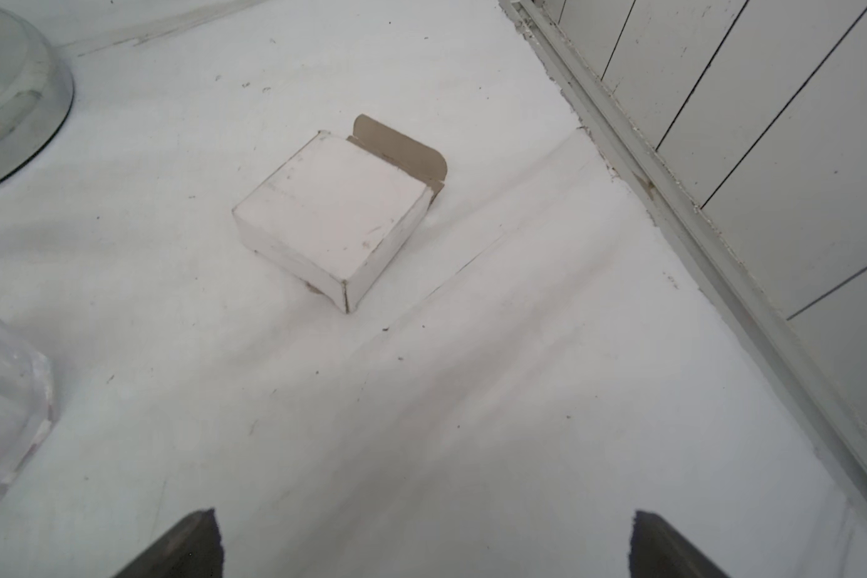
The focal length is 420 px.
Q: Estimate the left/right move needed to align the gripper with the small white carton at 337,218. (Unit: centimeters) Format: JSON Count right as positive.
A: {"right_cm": -3.9}
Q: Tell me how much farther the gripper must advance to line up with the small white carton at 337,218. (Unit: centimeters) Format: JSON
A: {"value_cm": 10.5}
